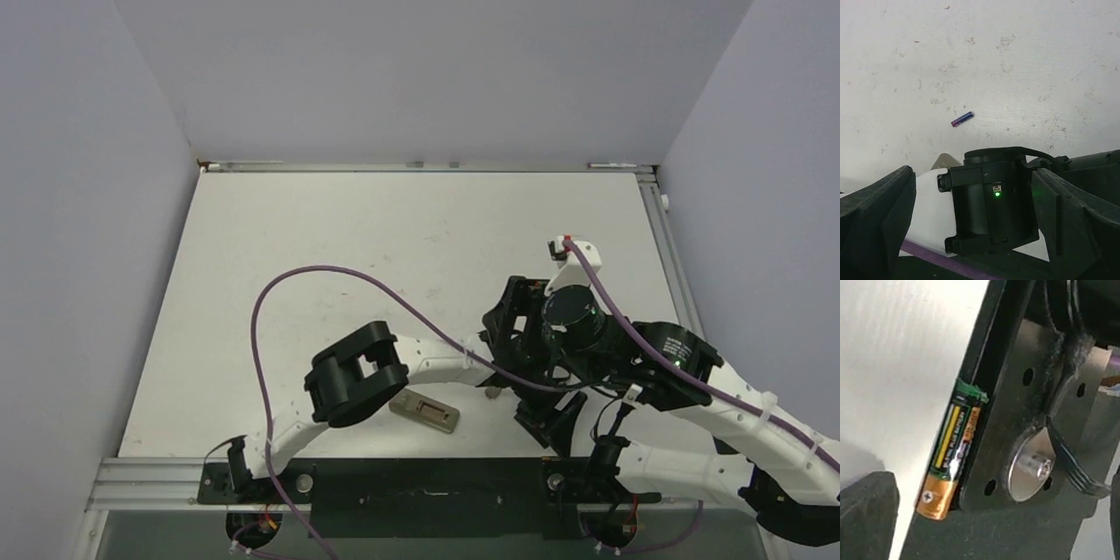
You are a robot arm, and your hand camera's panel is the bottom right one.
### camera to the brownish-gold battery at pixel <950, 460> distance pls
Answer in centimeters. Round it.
17 centimeters

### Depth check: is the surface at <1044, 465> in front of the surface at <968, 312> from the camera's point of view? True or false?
false

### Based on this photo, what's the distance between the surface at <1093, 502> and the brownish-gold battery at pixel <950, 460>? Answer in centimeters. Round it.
13 centimeters

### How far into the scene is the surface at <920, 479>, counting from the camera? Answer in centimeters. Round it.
17 centimeters

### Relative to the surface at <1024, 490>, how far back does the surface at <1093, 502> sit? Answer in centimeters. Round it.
7 centimeters

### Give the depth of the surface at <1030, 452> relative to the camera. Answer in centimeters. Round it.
20 centimeters

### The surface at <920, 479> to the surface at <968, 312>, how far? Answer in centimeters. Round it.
5 centimeters

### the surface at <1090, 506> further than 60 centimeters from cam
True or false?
false

